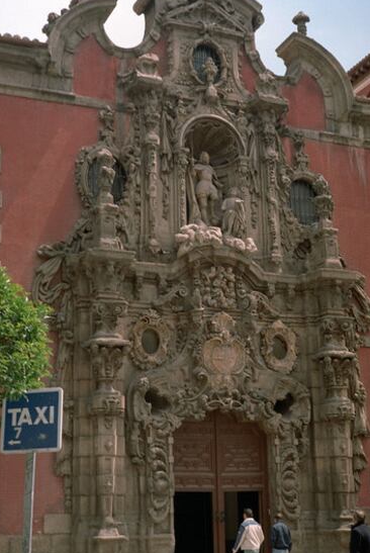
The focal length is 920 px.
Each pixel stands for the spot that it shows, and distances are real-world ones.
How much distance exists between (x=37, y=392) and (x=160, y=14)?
12527 mm

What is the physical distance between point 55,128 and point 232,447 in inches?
280

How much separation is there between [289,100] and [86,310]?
7.02 metres

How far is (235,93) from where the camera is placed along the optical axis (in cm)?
1974

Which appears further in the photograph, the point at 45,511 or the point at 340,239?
the point at 340,239

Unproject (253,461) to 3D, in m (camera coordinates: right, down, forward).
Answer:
(1.35, 3.65, 18.26)

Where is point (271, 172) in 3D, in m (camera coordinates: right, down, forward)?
(1.82, -2.19, 19.41)

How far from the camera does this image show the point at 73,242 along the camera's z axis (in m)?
17.5

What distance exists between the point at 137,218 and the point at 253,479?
559 centimetres

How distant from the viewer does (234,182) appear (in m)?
19.4

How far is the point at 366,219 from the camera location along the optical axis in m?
20.6

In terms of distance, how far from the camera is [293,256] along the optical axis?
765 inches

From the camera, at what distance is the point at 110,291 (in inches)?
668

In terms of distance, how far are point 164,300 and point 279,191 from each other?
3800mm

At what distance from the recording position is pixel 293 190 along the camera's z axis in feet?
65.7

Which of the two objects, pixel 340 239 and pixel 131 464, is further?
pixel 340 239

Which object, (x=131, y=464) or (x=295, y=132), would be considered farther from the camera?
(x=295, y=132)

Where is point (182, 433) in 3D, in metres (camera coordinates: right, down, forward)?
(-0.05, 3.01, 17.79)

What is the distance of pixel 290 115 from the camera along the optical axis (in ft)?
66.9

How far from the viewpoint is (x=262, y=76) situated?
65.2ft

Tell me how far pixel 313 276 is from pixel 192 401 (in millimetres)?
3653
